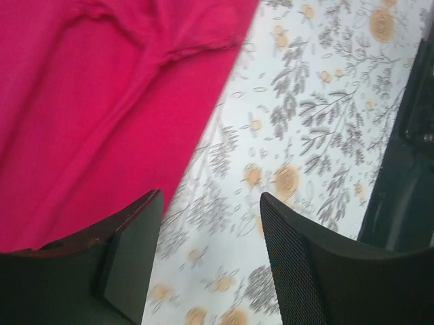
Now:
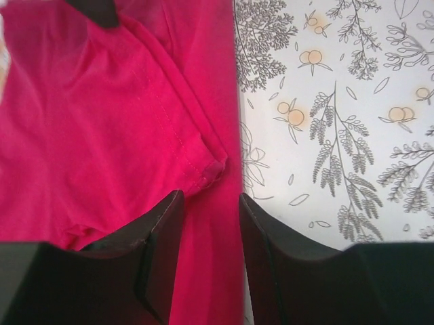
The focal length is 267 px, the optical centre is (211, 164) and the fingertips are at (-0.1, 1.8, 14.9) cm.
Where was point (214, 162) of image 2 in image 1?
[237, 35]
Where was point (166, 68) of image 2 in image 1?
out of view
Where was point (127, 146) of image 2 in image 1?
out of view
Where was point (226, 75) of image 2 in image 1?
out of view
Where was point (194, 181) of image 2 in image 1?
[217, 40]
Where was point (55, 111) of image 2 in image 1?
out of view
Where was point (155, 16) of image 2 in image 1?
out of view
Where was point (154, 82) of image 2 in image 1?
out of view
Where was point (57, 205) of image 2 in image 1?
out of view
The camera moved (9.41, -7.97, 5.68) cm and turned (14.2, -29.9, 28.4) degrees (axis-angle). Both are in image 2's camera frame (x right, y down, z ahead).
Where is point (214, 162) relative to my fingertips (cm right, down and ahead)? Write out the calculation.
Same point in image 1: (237, 35)
Lens distortion: small
With the camera's turn undone = (237, 35) rotated by (-14.2, 29.9, -28.4) degrees = (326, 65)
Disparity in x = 326 - 214 = 112 px
Pixels from centre = 326 - 211 = 115 px
Depth = (focal length · move right - pixels from centre · move ahead) / disparity = (267 · 9.41 - 115 · 5.68) / 112 = (2512.47 - 653.2) / 112 = 1859.27 / 112 = 16.6 cm
Right of the camera = (x - centre x) · depth / focal length = (214 - 211) · 16.6 / 267 = 0.2 cm
Down from the camera = (y - centre y) · depth / focal length = (162 - 164) · 16.6 / 267 = -0.1 cm
Offset = (right, down, depth) - fingertips = (0.2, -0.1, 16.6) - (-0.1, 1.8, 14.9) = (0.3, -1.9, 1.7) cm
Is that point where the fingertips would close? no
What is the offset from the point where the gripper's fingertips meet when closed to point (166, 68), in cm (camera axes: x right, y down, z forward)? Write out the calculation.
Same point in image 1: out of view, so can't triangulate
Depth ≈ 19.3 cm
Right of the camera ≈ -3.3 cm
Down from the camera ≈ -7.1 cm
Offset = (right, down, depth) - fingertips = (-3.3, -7.1, 19.3) - (-0.1, 1.8, 14.9) = (-3.2, -8.9, 4.4) cm
Is that point where the fingertips would close? no
